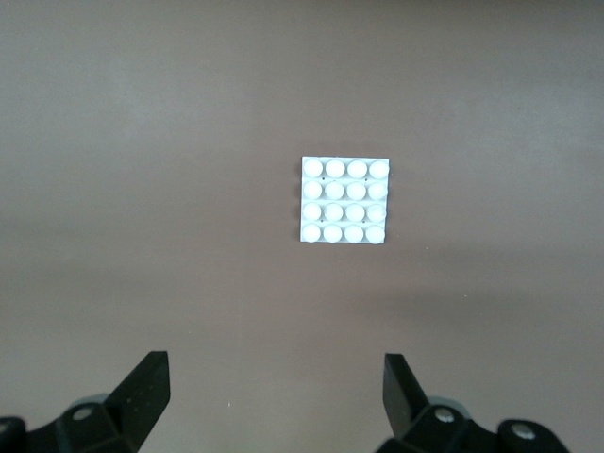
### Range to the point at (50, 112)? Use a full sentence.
Along the camera's viewing axis, the point at (50, 112) is 53.0 cm out.

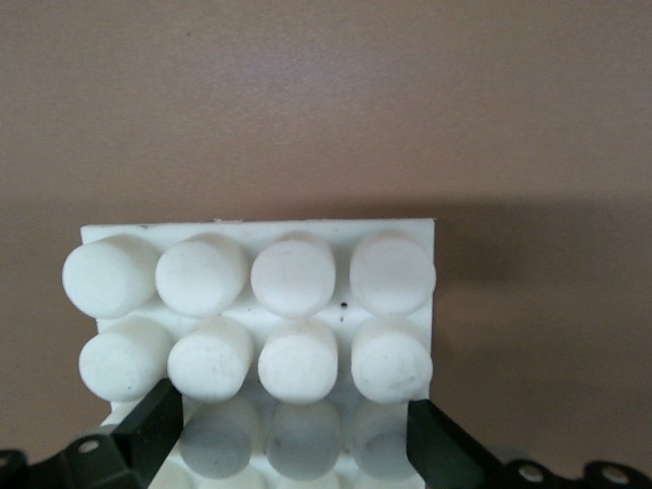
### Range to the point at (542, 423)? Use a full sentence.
Along the camera's viewing axis, the point at (542, 423) is 15.3 cm out.

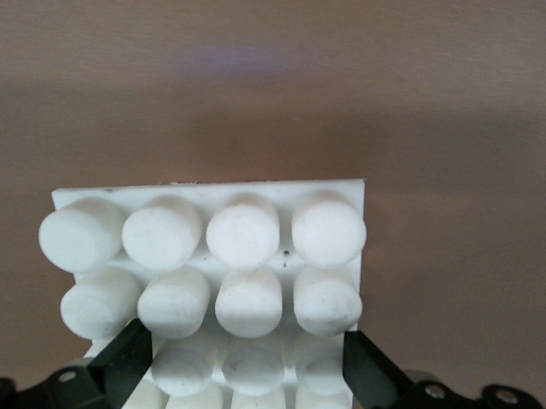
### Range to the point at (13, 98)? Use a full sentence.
Along the camera's viewing axis, the point at (13, 98) is 12.8 cm out.

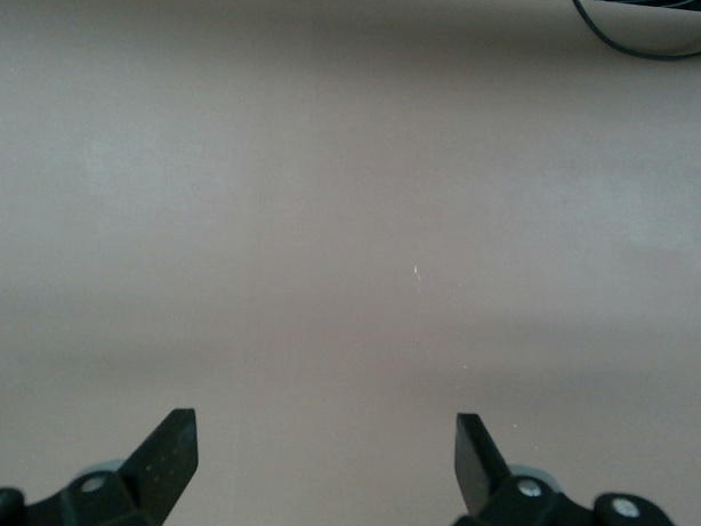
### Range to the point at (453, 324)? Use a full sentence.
Along the camera's viewing axis, the point at (453, 324) is 55.2 cm out.

